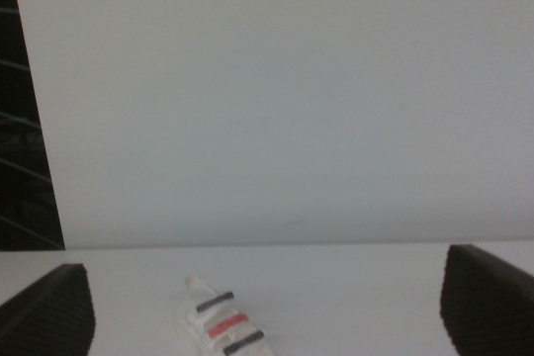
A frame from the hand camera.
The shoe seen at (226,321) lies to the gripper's left.
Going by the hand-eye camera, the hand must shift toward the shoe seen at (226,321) down.
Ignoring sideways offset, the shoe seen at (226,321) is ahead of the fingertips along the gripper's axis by 208mm.
